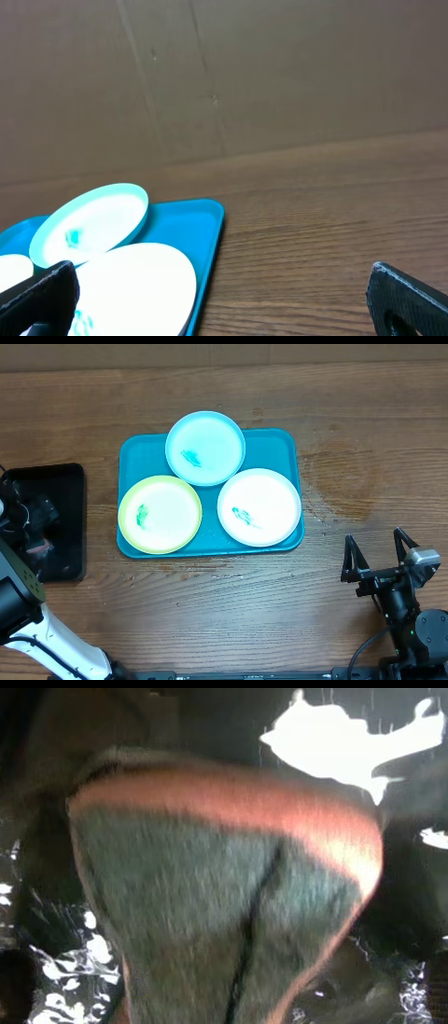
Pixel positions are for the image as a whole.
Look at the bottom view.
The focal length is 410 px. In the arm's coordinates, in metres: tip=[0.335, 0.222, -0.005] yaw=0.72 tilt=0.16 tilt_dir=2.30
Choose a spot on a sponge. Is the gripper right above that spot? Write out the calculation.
Sponge: pixel (224, 911)
Where the gripper would land: (228, 968)
Gap right in the picture ≈ -0.001 m
Gap up in the picture ≈ 0.022 m
Picture right, in the arm's axes = (cos(yaw), sin(yaw)) = (cos(0.72), sin(0.72)) = (0.752, 0.659)
Picture up, in the arm's axes = (-sin(yaw), cos(yaw)) = (-0.659, 0.752)
Move = gap right * picture right + gap up * picture up = -0.001 * (0.752, 0.659) + 0.022 * (-0.659, 0.752) = (-0.015, 0.016) m
Goal = tip + move = (0.335, 0.222) + (-0.015, 0.016) = (0.320, 0.238) m
Length of the move = sqrt((-0.015)^2 + 0.016^2) = 0.022 m
Lined up (within 0.02 m)? 0.022 >= 0.02, so no
